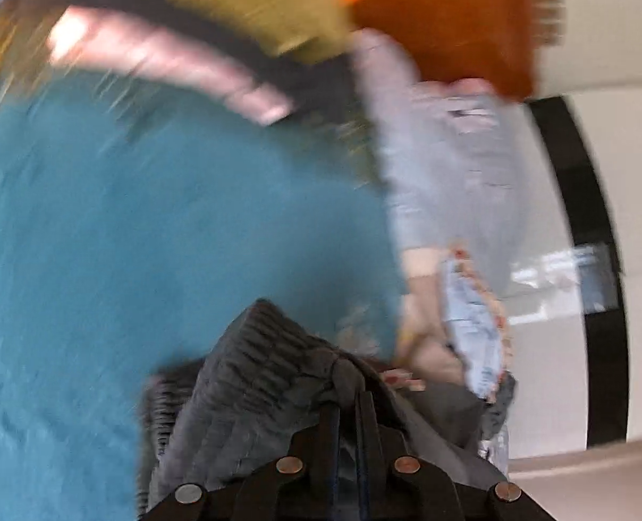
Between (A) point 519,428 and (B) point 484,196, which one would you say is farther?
(A) point 519,428

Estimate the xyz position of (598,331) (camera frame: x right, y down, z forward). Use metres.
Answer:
(1.538, 0.321, 1.301)

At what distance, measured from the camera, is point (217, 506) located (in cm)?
5.9

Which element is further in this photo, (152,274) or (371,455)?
(152,274)

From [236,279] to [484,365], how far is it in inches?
19.06

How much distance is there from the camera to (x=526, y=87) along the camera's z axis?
1.19m

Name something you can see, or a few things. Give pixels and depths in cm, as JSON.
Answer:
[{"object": "blue bedspread", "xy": [97, 259], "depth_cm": 17.8}, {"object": "dark grey garment", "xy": [256, 381], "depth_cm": 12.0}]

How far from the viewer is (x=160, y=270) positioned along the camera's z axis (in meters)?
0.22

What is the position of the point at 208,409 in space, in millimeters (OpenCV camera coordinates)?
(-46, 58, 115)

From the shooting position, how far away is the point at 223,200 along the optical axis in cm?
29.4

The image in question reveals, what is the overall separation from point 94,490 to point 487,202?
104.0 centimetres

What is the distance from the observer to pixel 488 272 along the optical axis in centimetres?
89.8

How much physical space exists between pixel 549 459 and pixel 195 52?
4113 millimetres

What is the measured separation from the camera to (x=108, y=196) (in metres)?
0.19

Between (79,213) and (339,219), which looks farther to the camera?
(339,219)

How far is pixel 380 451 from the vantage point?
3.05 inches

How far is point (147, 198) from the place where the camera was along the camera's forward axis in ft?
0.73

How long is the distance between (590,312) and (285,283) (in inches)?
71.68
